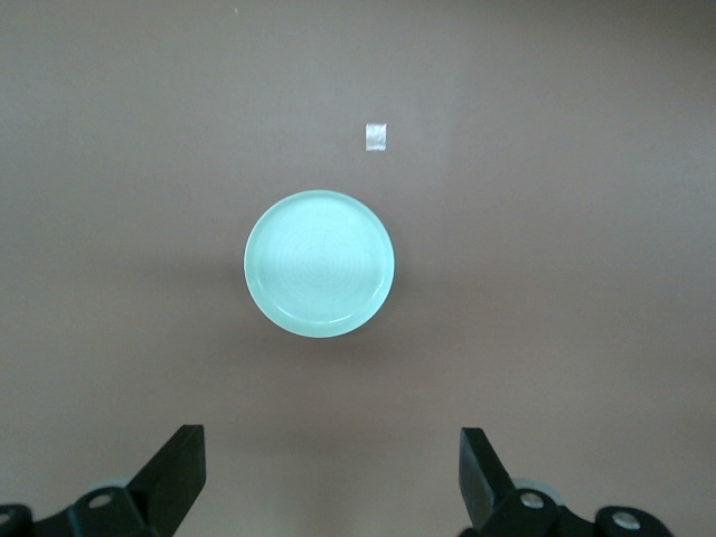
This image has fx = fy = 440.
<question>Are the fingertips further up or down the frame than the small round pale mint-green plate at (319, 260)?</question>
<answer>Down.</answer>
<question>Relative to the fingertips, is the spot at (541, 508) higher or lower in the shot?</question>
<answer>Lower.</answer>
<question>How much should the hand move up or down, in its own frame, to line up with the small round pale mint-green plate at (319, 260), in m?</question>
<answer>Up 0.045 m.</answer>
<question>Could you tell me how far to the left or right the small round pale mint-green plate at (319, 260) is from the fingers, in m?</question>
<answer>Left 0.044 m.</answer>
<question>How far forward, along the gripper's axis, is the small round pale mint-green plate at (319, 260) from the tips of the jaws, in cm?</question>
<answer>Around 39.0 cm.</answer>
